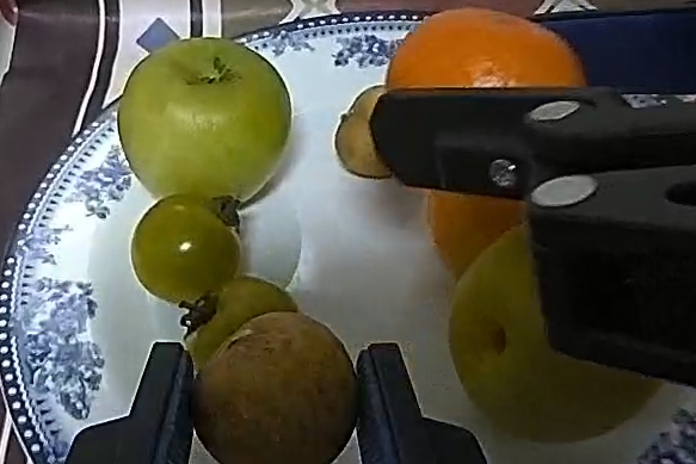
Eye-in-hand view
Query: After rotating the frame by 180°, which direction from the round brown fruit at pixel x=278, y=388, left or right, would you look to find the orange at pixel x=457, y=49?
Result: left
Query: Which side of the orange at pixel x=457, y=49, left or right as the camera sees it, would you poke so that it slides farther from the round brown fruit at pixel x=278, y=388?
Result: left
